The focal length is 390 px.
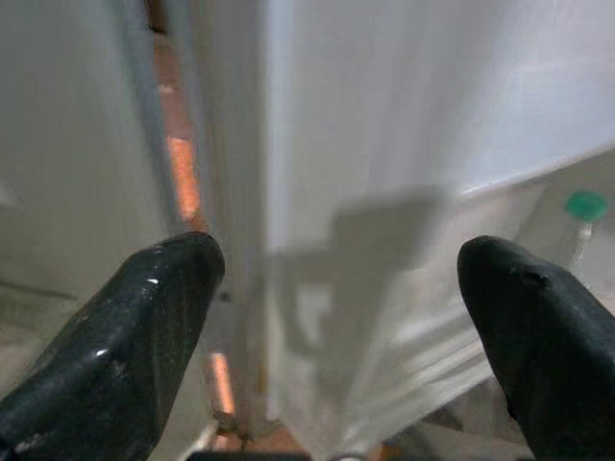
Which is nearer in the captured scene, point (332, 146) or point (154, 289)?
point (154, 289)

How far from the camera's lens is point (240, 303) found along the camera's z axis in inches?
10.32

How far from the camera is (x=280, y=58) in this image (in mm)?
143

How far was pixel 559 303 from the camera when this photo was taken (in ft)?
0.211

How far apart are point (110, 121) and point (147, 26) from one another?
0.147 feet

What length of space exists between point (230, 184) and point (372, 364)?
0.444 feet

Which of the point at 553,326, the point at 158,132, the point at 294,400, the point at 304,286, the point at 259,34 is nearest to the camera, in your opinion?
the point at 553,326

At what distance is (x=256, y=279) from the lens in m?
0.241

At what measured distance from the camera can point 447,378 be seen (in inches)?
16.39

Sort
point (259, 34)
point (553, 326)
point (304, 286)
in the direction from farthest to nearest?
point (304, 286)
point (259, 34)
point (553, 326)

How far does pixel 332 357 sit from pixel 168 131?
6.81 inches

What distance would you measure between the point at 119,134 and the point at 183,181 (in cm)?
3.6

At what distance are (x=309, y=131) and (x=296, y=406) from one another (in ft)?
0.889

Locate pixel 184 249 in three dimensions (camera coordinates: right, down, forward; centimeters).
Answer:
(-2.7, 0.4, 8.1)

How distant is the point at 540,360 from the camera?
6.8 centimetres

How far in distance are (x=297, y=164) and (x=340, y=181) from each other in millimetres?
21

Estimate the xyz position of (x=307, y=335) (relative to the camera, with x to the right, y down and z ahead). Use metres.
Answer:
(-0.002, 0.071, 0.265)

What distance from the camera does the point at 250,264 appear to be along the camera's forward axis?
23.2 centimetres

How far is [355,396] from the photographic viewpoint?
0.264 m

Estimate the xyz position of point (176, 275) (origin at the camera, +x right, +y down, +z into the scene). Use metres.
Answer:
(-0.026, 0.008, 0.073)

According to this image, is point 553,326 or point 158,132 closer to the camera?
point 553,326

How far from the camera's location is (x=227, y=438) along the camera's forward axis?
1.529 feet
